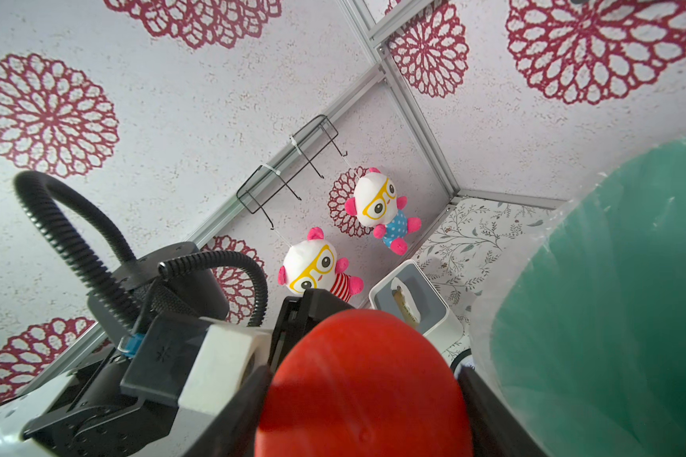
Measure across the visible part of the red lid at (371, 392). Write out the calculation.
True span ≈ 5.7 cm
Endpoints: (268, 392), (460, 392)
Span in pixels = 460 - 268 = 192 px
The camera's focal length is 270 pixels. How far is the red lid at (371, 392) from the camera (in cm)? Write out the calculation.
Distance = focal length · true span / span in pixels = 270 · 5.7 / 192 = 8.0 cm
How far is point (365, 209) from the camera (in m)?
0.597
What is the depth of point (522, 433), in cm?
6.6
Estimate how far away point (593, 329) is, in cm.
20.0
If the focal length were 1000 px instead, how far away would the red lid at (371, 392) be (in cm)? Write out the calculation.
Distance = focal length · true span / span in pixels = 1000 · 5.7 / 192 = 29.7 cm
